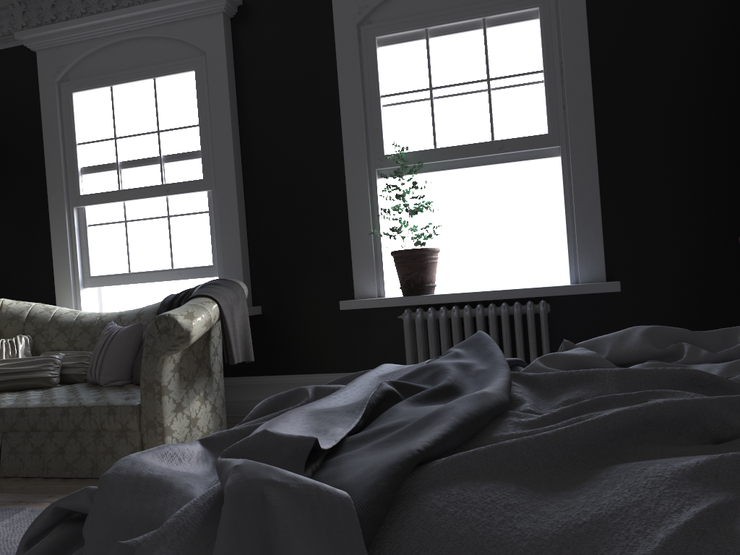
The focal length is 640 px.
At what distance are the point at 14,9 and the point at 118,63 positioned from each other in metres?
1.26

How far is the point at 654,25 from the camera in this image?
14.7 feet

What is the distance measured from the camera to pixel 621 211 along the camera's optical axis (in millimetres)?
4568

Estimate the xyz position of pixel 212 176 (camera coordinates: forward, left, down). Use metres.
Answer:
(5.29, 1.30, -0.94)

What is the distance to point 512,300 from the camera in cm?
479

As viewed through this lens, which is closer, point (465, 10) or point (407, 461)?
point (407, 461)

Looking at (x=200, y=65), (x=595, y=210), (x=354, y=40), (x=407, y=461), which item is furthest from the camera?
(x=200, y=65)

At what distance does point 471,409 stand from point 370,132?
3.90 m

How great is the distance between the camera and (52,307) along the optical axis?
5248 mm

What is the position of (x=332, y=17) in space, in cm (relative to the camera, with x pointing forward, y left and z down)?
(510, 30, -217)

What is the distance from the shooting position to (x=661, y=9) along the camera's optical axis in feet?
14.6

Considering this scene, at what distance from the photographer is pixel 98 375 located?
443cm

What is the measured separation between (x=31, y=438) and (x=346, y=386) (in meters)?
2.92

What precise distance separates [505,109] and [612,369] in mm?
3413

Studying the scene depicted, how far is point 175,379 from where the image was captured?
3.81 metres

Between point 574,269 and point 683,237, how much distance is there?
76 centimetres

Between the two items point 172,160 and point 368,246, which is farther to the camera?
point 172,160

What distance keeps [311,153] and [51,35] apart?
2573 millimetres

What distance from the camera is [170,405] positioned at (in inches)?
148

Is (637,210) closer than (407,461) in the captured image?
No

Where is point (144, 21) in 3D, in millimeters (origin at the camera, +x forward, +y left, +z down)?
(5340, 1882, -2242)

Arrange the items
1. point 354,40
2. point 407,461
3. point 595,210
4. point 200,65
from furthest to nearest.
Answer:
point 200,65 > point 354,40 > point 595,210 > point 407,461

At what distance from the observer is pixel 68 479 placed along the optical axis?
3.80 metres
